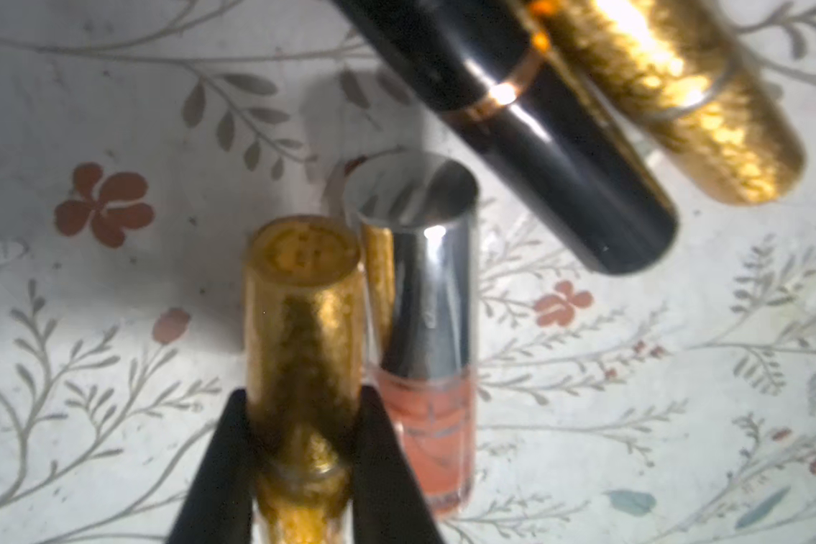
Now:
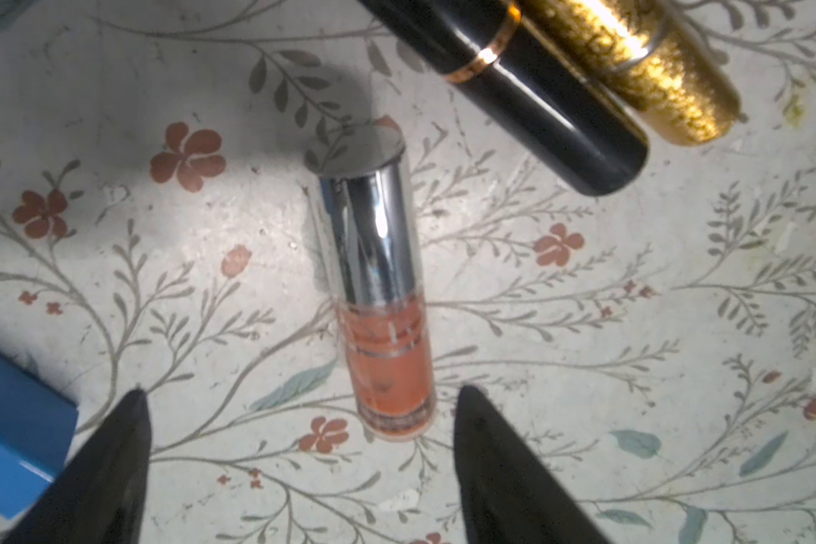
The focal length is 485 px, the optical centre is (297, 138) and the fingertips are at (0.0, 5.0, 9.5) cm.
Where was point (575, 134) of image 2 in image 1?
[604, 201]
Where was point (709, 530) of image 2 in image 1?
out of view
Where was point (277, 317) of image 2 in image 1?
[224, 386]
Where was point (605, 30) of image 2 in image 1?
[654, 69]
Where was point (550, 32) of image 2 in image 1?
[579, 66]
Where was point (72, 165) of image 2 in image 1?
out of view
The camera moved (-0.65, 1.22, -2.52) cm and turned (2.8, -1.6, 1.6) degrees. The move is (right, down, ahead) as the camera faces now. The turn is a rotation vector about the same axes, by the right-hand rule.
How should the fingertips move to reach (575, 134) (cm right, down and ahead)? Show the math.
Same point in image 1: (604, 201)
Lens distortion: small
Without the rotation = (604, 201) rotated by (-2.8, 1.6, -1.6) degrees = (628, 218)
Shift in y = 218 - 134 = 84 px
Pixels from centre = 218 - 138 = 80 px
Depth = (focal length * move down - pixels from centre * move ahead) / shift = (485 * 1.22 - 80 * (-2.52)) / 84 = (591.7 - (-201.6)) / 84 = 793.3 / 84 = 9.4 cm
Right of the camera = (x - centre x) * depth / focal length = (575 - 297) * 9.4 / 485 = 5.4 cm
Down from the camera = (y - centre y) * depth / focal length = (134 - 138) * 9.4 / 485 = -0.1 cm
Offset = (right, down, depth) - fingertips = (5.4, -0.1, 9.4) - (0.0, 5.0, 9.5) = (5.4, -5.1, -0.1) cm
Between the fingers? no
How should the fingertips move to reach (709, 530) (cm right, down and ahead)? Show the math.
Same point in image 1: out of view, so can't triangulate
Depth ~ 19.9 cm
Right of the camera ~ 17.0 cm
Down from the camera ~ 15.1 cm
Offset = (right, down, depth) - fingertips = (17.0, 15.1, 19.9) - (0.0, 5.0, 9.5) = (17.0, 10.1, 10.4) cm
Between the fingers? no
